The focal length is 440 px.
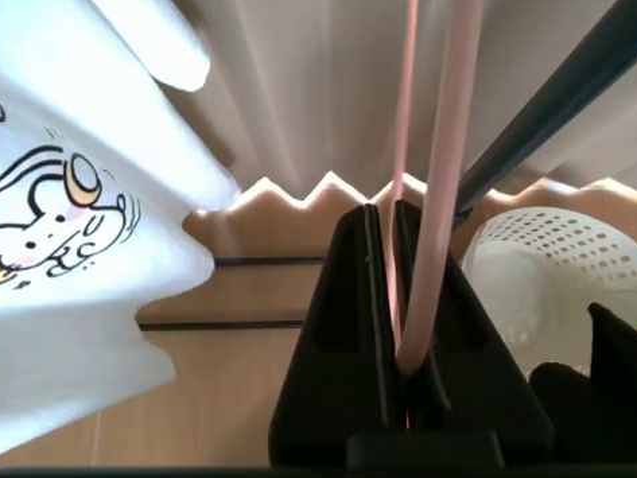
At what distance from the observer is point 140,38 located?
42.3 cm

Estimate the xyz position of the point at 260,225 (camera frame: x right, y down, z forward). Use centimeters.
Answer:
(-15.6, -3.8, 123.5)

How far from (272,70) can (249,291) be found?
718mm

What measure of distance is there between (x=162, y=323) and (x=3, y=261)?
2.573 ft

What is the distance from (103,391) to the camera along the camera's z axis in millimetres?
621

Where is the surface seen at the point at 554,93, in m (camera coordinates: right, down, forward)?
(0.098, -0.060, 0.175)

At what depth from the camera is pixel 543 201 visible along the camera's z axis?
1247mm

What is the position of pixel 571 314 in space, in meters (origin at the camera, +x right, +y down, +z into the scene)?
(0.653, 0.194, 1.090)

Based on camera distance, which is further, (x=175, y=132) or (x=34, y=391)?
(x=175, y=132)

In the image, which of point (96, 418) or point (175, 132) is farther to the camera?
point (96, 418)

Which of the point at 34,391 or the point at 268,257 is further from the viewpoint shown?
the point at 268,257

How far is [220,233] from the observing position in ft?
4.026

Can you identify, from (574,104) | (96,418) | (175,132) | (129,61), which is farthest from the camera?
(96,418)

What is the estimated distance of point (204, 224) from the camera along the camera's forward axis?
123.2cm

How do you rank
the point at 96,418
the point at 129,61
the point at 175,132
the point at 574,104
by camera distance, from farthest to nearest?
the point at 96,418, the point at 175,132, the point at 129,61, the point at 574,104

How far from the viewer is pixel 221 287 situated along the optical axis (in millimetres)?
1193

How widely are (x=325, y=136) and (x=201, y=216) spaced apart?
496mm

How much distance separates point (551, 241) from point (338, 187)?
22.92 inches

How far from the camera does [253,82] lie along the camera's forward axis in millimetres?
602

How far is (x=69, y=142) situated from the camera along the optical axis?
0.430 metres

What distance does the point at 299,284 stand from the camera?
1192 millimetres

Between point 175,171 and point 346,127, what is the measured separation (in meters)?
0.349
